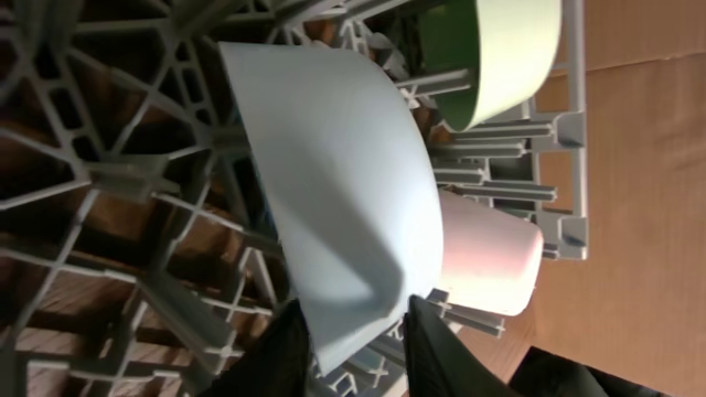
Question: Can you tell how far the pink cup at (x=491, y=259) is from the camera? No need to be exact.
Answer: roughly 21 cm

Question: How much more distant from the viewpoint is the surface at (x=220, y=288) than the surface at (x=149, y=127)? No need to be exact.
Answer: roughly 4 cm

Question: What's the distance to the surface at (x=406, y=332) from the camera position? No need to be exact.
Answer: roughly 9 cm

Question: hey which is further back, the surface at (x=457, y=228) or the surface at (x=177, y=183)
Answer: the surface at (x=457, y=228)

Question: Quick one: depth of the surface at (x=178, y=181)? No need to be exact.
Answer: roughly 17 cm

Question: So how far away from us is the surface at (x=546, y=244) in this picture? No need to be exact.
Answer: roughly 34 cm

